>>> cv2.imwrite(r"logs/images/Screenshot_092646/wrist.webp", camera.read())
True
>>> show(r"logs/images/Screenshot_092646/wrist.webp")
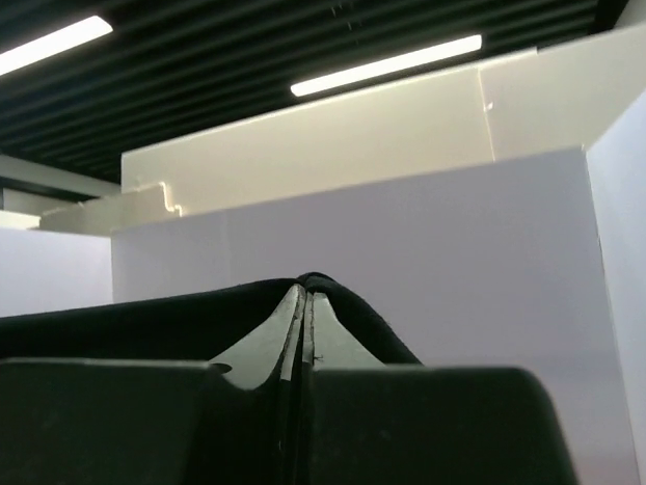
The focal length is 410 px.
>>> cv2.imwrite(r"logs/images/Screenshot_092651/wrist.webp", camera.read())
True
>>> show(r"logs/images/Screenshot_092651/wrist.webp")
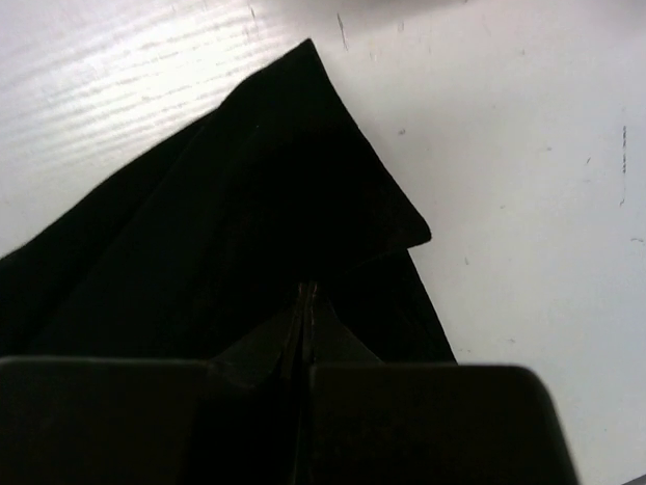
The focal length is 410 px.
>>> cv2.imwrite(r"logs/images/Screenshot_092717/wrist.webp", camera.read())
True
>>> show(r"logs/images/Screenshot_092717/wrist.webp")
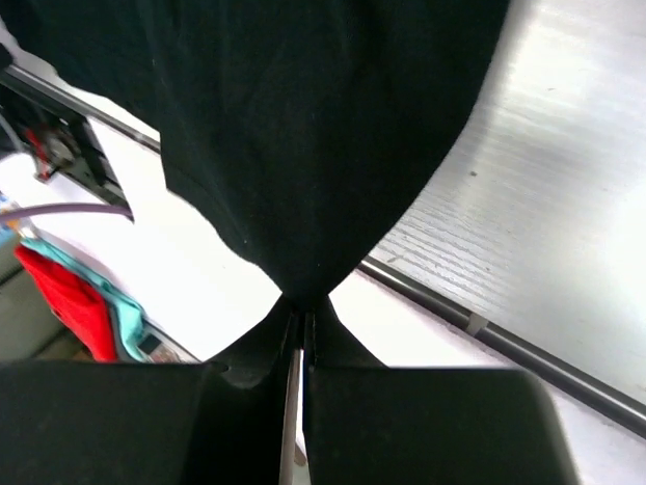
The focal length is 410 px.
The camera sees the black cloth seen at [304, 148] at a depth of 0.140 meters.
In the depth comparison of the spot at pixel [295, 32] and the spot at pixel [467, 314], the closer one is the spot at pixel [295, 32].
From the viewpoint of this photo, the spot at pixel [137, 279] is 0.509 meters away.
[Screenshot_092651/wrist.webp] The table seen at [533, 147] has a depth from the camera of 0.222 meters.
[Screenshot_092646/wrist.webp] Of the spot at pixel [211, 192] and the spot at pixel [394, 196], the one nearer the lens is the spot at pixel [394, 196].
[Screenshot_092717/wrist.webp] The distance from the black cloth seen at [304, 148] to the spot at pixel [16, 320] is 4.442 meters.
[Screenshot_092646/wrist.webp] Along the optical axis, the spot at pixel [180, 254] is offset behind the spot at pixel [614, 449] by 0.356 meters.
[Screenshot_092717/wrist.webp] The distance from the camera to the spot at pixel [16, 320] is 3.576 meters.
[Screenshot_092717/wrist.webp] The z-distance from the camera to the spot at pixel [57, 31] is 0.203 meters.
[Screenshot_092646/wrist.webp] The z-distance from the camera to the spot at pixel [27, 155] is 3.056 meters.
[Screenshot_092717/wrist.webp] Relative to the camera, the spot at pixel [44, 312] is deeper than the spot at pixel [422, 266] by 3.638 meters.
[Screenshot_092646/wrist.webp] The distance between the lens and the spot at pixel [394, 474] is 0.029 meters.
